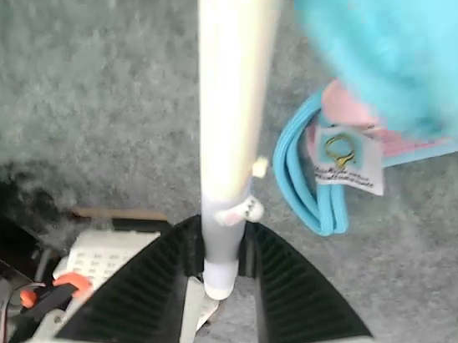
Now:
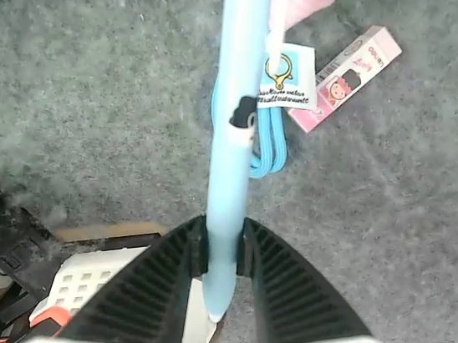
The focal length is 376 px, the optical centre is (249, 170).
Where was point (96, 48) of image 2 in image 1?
[89, 47]
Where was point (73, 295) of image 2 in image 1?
[87, 267]
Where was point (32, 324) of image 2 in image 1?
[54, 283]
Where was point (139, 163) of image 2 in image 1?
[144, 163]
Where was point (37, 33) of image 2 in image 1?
[22, 25]
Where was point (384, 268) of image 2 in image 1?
[392, 284]
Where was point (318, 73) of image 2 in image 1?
moved
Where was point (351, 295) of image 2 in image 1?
[353, 298]
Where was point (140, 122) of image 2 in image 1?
[142, 126]
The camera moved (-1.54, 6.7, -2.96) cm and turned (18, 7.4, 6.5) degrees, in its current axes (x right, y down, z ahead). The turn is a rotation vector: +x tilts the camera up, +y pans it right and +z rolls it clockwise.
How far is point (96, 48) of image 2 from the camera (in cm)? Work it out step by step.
Match in image 1: (89, 47)
Lens distortion: small
Without the rotation = (89, 47) rotated by (-18, -7.4, -6.5) degrees = (30, 187)
Disparity in y = 187 - 48 = 139 px
Pixels from centre = 187 - 170 = 17 px
Depth = (focal length * move down - pixels from centre * move ahead) / disparity = (376 * 6.7 - 17 * (-2.96)) / 139 = (2519.2 - (-50.32)) / 139 = 2569.52 / 139 = 18.5 cm
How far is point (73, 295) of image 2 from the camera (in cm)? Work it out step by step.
Match in image 1: (87, 267)
Lens distortion: small
Without the rotation = (87, 267) rotated by (-18, -7.4, -6.5) degrees = (15, 450)
Disparity in y = 450 - 295 = 155 px
Pixels from centre = 450 - 170 = 280 px
Depth = (focal length * move down - pixels from centre * move ahead) / disparity = (376 * 6.7 - 280 * (-2.96)) / 155 = (2519.2 - (-828.8)) / 155 = 3348 / 155 = 21.6 cm
